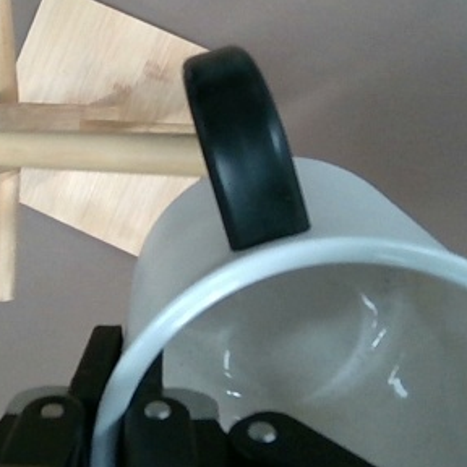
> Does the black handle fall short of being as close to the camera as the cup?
No
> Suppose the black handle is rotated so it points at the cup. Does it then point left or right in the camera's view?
Right
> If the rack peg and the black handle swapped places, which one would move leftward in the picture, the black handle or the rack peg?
The black handle
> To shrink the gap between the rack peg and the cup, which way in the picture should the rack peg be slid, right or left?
Right
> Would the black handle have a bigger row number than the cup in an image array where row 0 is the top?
No
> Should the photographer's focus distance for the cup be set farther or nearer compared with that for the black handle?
Farther
